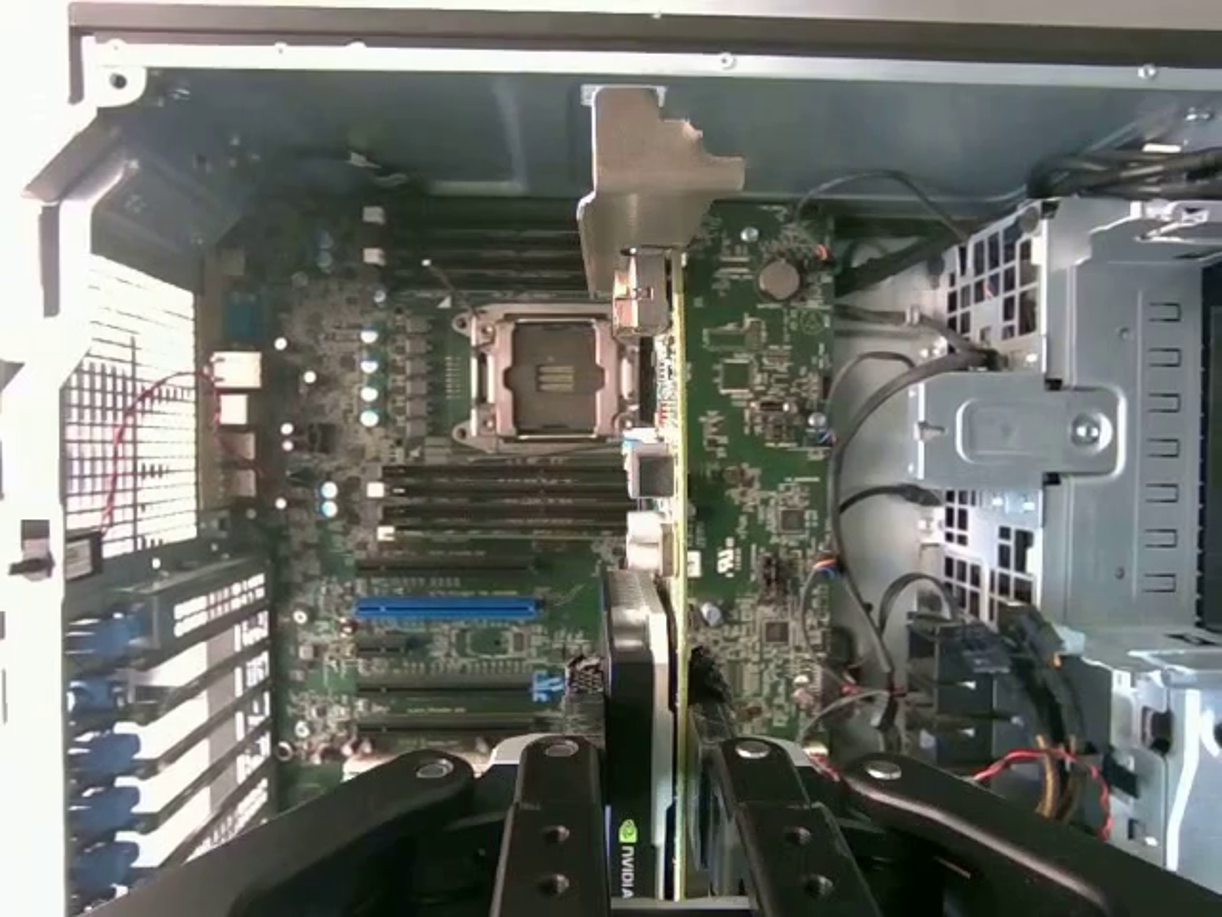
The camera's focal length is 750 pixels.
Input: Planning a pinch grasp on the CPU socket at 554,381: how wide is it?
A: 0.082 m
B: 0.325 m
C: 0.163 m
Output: A
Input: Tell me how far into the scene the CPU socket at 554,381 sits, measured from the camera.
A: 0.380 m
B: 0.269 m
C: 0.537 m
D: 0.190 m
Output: A
